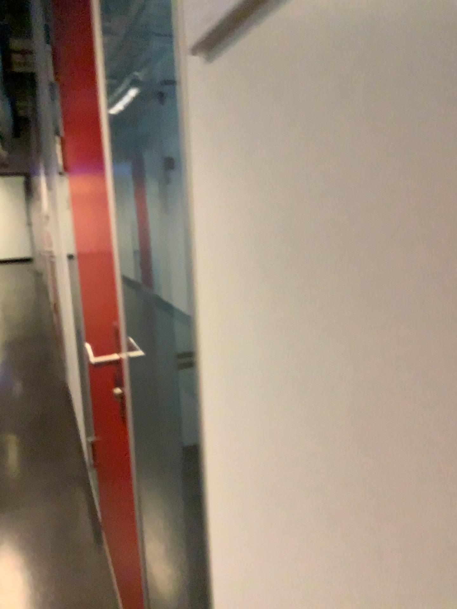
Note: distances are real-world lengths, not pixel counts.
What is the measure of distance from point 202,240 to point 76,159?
2.49 feet

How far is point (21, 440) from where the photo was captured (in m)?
3.10

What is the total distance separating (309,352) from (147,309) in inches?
26.4

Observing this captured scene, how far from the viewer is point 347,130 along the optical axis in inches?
10.2

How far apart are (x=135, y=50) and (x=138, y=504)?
2.91 ft

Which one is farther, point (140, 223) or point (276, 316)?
point (140, 223)

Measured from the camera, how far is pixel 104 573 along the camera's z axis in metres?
1.92

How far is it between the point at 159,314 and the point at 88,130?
42 centimetres

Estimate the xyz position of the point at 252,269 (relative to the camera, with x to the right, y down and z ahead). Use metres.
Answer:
(0.02, -0.02, 0.39)

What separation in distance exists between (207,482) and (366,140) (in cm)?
39

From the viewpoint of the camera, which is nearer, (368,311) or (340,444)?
(368,311)

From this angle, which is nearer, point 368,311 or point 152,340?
point 368,311

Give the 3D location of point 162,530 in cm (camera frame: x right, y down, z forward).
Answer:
(-13, 48, 105)

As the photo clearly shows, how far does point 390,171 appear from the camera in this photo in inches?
9.0

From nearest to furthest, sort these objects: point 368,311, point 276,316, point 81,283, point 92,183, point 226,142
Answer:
point 368,311
point 276,316
point 226,142
point 92,183
point 81,283

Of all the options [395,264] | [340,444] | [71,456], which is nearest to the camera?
[395,264]

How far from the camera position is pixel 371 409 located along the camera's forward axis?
0.26 m

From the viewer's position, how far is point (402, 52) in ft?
0.70

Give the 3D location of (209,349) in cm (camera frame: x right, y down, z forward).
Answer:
(-2, 5, 48)

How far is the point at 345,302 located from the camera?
270 mm

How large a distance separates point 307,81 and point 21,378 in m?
4.23

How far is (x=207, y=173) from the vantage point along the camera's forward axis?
0.46 metres

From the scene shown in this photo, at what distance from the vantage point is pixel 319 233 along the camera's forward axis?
292mm
